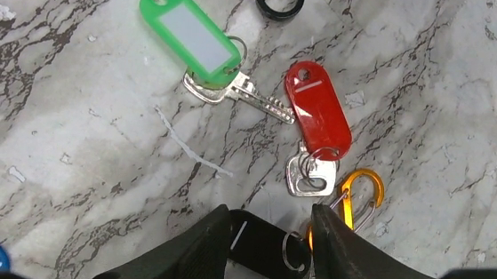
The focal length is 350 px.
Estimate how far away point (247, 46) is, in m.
0.16
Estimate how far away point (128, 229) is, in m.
0.14
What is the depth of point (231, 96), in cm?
15.3
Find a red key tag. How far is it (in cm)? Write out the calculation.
Location: (324, 128)
Endpoints: (300, 62), (336, 159)
Apparent span = sqrt((336 - 300)**2 + (159 - 62)**2) = 103 px
Real span ~ 4.8 cm
Distance from the camera = focal length * real span / apparent span = 350 * 4.8 / 103 = 16.3 cm
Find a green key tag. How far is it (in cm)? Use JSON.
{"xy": [184, 27], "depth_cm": 14.2}
